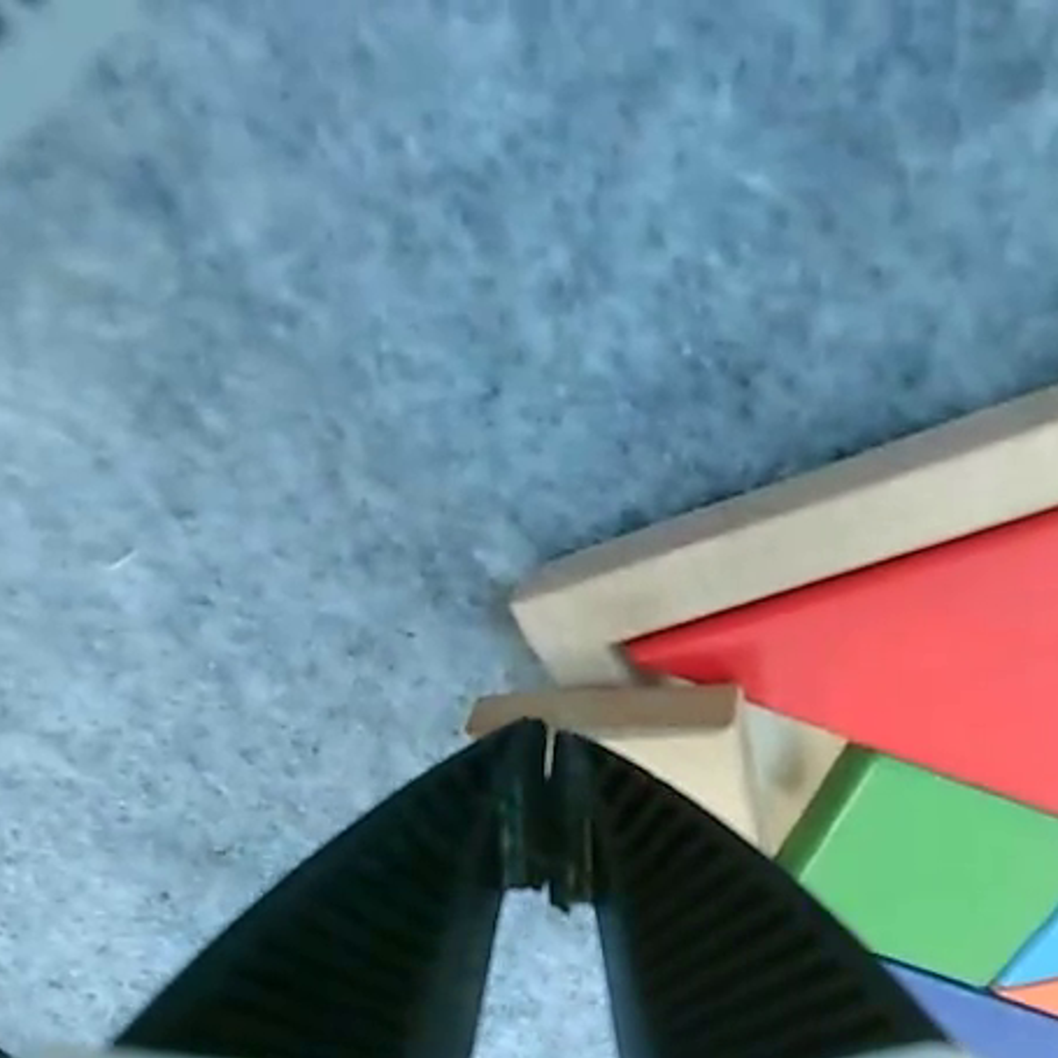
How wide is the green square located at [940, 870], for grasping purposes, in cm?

approximately 3.7 cm

